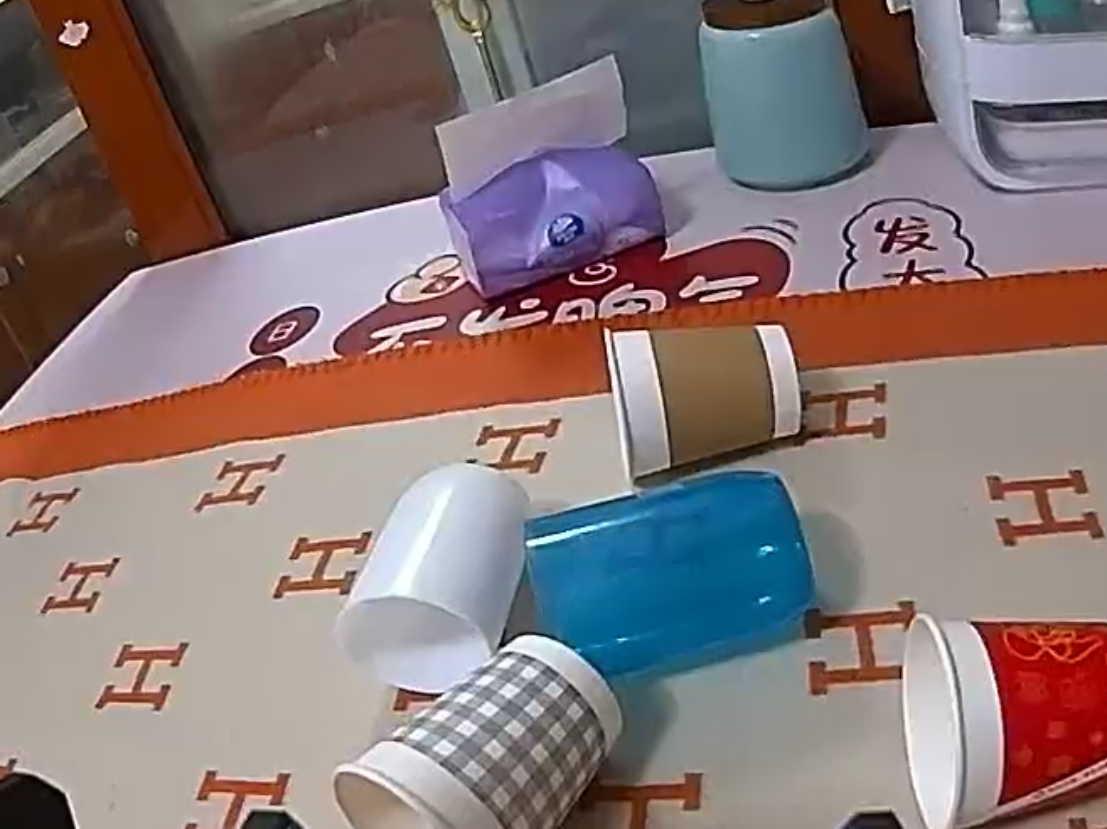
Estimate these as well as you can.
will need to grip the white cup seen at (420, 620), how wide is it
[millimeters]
About 62mm across.
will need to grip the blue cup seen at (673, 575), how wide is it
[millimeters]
About 67mm across.
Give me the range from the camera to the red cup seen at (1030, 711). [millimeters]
Maybe 276mm.
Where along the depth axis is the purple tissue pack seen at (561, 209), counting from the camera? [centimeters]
Approximately 64.3cm.
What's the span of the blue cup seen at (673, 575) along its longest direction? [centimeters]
Roughly 10.0cm.
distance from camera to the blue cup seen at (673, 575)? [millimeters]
Somewhere near 372mm.
